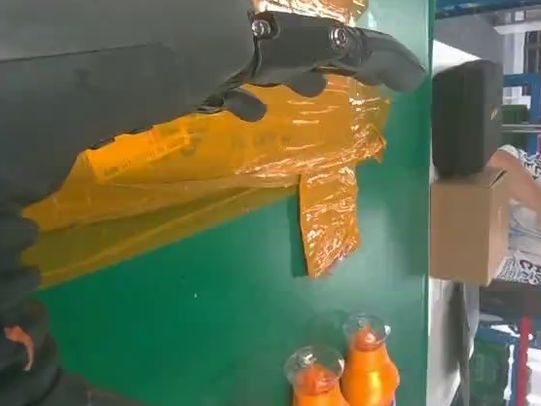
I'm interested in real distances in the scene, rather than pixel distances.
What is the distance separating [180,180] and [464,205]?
0.676 metres

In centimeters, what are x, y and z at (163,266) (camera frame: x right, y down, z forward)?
(-7.9, 4.8, 33.1)

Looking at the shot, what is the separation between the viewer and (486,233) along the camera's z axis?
798 mm

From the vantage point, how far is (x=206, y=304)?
14.58 inches

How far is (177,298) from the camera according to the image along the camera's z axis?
344 mm

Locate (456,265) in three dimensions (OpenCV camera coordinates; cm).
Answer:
(40.1, 13.5, 84.9)

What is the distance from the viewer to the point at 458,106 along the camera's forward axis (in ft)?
2.591

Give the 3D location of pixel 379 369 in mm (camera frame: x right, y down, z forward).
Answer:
(144, 219, 530)

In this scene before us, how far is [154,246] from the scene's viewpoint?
324mm

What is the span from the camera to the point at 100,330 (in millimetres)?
297

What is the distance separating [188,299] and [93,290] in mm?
82

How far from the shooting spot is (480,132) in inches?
30.69

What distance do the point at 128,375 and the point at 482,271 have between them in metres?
0.740

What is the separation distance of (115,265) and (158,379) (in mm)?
102

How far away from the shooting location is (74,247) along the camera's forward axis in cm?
27.8

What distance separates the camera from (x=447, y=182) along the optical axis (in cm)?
83.5
